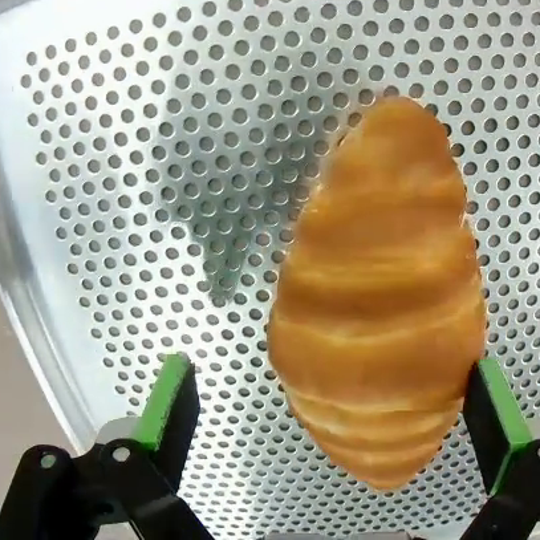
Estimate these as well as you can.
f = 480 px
### Where would you grab the perforated metal tray at pixel (149, 92), its left or right side, to pull it in toward the middle of the image?
right

### If the perforated metal tray at pixel (149, 92) were pushed a little toward the right edge of the frame, would it get farther from the centre?
no

